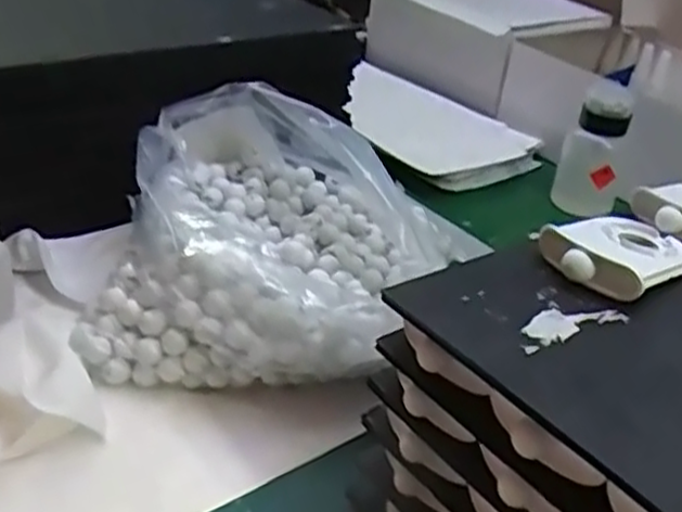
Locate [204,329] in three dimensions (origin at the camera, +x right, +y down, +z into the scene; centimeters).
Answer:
(-7.9, 4.2, 45.6)

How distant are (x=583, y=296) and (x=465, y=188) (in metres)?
0.42

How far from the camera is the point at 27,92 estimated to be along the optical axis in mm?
489

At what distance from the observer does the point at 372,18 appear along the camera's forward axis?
42.19 inches

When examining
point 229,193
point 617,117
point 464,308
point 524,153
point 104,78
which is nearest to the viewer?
point 464,308

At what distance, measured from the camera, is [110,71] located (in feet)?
1.72

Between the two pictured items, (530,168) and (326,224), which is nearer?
(326,224)

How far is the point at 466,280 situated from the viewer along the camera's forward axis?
0.37m

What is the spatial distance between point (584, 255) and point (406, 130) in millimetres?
412

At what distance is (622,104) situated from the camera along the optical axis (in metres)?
0.72

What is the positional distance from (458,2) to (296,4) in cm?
39.7

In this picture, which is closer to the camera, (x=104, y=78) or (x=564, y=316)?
(x=564, y=316)

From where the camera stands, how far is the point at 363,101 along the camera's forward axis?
72.9cm

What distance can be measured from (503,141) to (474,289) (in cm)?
49.1

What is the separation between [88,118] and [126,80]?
0.04m

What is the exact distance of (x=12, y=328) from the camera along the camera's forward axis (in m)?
0.47

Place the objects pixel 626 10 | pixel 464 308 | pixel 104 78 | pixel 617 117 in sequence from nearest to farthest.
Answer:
pixel 464 308
pixel 104 78
pixel 617 117
pixel 626 10

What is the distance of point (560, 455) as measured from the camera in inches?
11.90

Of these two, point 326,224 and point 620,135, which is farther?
point 620,135

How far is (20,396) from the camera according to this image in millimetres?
414

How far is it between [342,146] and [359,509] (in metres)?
0.22

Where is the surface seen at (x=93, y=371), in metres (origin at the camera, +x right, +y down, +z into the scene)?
(-0.143, 0.067, 0.462)

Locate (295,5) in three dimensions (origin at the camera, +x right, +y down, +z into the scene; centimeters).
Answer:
(-4.3, -23.4, 73.9)
